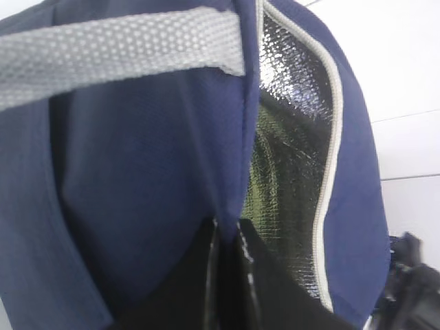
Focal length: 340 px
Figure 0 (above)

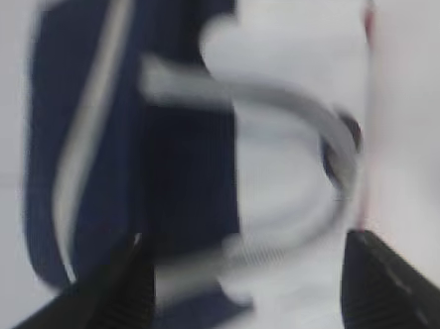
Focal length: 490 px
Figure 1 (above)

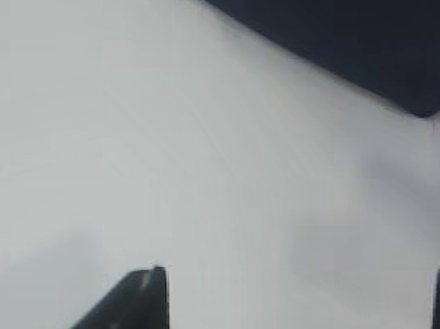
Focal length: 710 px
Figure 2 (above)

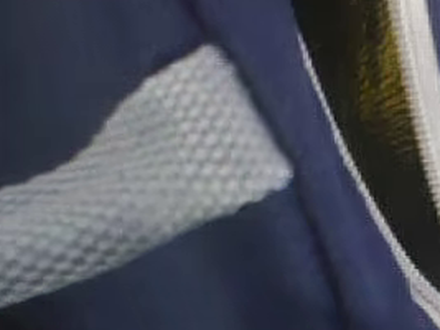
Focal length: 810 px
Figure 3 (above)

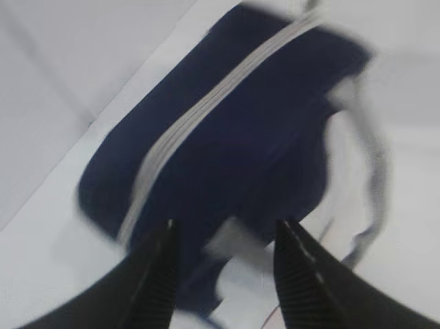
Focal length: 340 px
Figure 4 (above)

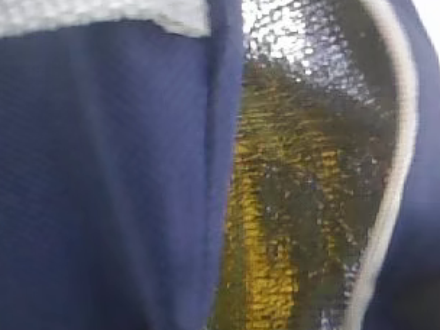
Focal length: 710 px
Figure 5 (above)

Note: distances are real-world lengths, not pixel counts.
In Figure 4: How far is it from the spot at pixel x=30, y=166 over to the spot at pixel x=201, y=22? 0.383 metres
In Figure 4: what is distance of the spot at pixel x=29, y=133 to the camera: 0.447 metres
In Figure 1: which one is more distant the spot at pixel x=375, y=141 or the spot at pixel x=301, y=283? the spot at pixel x=301, y=283
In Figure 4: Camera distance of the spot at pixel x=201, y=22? 0.630 metres
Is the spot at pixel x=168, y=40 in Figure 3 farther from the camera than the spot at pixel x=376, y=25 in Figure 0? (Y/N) N
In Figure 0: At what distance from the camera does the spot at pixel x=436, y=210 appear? 0.946 metres
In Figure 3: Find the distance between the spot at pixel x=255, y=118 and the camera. 0.094 metres
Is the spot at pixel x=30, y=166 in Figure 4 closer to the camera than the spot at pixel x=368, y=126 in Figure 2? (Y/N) N
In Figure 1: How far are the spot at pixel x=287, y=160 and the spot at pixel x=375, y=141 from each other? 0.072 metres
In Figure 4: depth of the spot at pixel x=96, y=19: 0.486 metres
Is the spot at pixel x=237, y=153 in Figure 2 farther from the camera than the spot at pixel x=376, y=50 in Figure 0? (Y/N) N
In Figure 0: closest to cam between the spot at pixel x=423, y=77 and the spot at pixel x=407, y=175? the spot at pixel x=423, y=77
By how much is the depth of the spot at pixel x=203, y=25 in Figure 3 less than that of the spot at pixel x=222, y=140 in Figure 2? 0.251 metres
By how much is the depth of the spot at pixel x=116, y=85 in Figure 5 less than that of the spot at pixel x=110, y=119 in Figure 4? 0.433 metres
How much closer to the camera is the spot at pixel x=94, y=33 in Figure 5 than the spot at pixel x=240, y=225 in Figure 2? 0.215 metres
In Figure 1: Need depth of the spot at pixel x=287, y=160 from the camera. 0.380 metres
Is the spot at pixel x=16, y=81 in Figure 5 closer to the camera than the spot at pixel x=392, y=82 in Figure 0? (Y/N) Y
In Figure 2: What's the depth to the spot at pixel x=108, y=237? 0.311 metres
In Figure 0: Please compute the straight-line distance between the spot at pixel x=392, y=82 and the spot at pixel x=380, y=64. 0.063 metres
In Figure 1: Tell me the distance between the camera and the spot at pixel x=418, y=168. 0.316 metres
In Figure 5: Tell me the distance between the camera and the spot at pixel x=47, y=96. 0.105 metres
